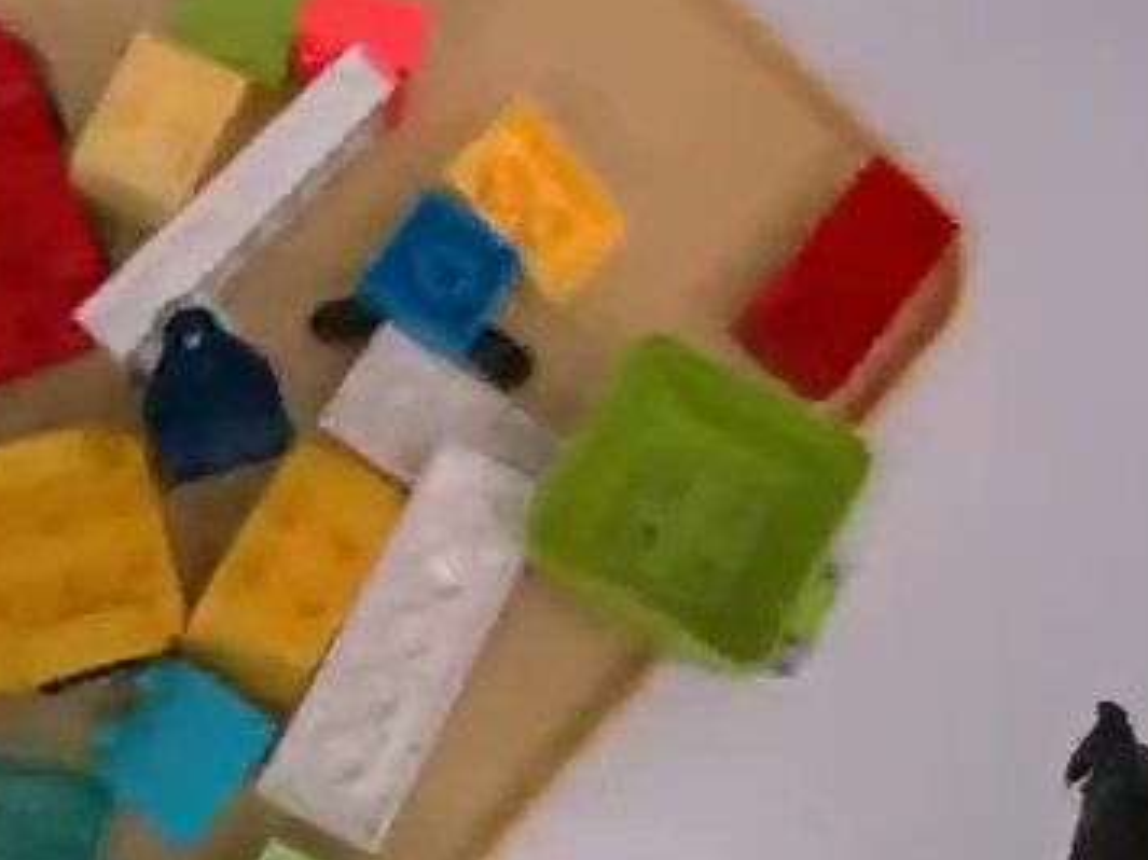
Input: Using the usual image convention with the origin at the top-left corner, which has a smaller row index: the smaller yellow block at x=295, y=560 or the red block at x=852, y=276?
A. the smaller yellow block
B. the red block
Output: B
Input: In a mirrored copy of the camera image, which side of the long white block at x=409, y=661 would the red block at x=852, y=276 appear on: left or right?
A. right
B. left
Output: B
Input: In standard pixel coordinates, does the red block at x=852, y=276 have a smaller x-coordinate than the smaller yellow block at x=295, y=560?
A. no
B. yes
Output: A
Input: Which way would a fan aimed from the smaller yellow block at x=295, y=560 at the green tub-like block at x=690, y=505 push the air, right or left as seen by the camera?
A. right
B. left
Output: A
